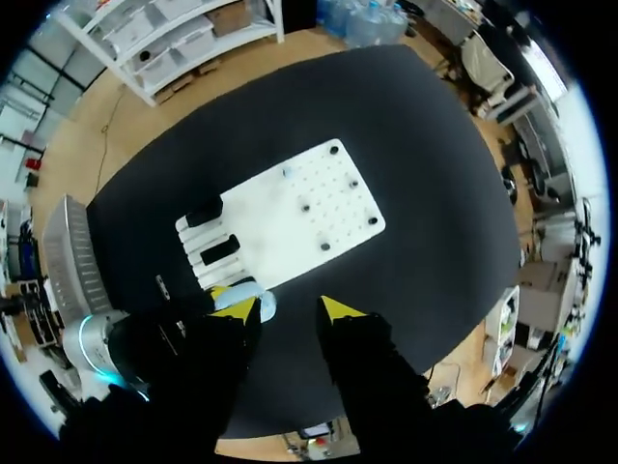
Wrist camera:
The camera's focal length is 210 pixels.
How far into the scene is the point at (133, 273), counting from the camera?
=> 29.1 cm
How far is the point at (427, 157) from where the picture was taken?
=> 30.1 cm
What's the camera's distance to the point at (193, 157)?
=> 30.5 cm
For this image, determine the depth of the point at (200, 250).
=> 28.8 cm
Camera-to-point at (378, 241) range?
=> 29.3 cm
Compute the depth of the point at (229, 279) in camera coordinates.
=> 28.5 cm
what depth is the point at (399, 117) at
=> 30.6 cm
